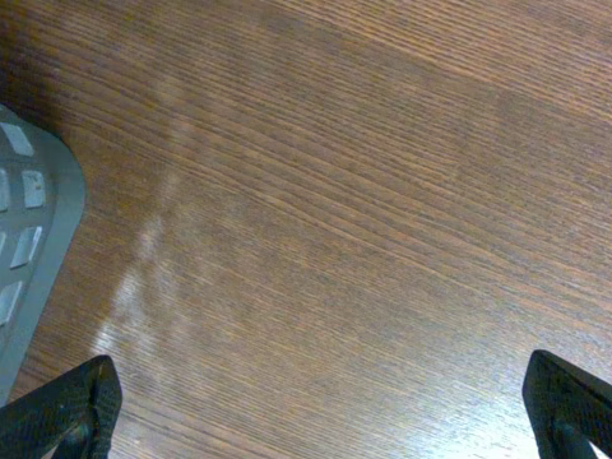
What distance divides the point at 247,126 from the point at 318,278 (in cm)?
9.5

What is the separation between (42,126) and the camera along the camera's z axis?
0.257 meters

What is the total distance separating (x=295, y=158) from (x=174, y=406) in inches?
6.78

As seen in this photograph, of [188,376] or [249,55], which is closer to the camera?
[249,55]

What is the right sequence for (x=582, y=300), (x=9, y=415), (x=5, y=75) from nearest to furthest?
(x=9, y=415), (x=582, y=300), (x=5, y=75)

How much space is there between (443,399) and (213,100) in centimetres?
21.6

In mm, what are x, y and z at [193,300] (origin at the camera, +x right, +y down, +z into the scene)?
(-68, 43, 253)

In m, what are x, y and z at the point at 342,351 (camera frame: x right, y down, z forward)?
(0.021, 0.071, 0.240)

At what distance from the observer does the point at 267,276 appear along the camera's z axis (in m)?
0.243

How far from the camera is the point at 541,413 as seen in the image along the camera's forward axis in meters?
0.085

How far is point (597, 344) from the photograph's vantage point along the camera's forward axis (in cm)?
21.6

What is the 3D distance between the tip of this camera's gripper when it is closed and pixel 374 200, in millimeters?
146

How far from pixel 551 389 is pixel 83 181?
0.261 meters

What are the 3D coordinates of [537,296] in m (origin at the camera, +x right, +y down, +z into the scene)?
(0.126, 0.036, 0.219)

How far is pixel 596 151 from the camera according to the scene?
8.11 inches

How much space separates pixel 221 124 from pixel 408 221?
0.119 meters

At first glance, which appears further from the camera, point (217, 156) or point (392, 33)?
point (217, 156)

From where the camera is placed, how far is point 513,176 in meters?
0.214

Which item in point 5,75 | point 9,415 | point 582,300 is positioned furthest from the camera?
point 5,75

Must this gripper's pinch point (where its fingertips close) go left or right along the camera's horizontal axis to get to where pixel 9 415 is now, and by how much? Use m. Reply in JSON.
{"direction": "left", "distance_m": 0.051}

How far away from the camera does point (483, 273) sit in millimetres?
222

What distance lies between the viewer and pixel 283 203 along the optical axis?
237mm

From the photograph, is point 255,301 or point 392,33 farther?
point 255,301

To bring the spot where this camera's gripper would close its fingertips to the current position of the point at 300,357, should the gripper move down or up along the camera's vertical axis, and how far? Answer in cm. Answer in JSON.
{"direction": "down", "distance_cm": 4.2}

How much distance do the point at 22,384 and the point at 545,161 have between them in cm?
34.9

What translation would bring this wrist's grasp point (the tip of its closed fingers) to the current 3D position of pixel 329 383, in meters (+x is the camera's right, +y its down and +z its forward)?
(0.011, 0.057, 0.149)

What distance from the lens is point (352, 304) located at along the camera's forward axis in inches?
9.31
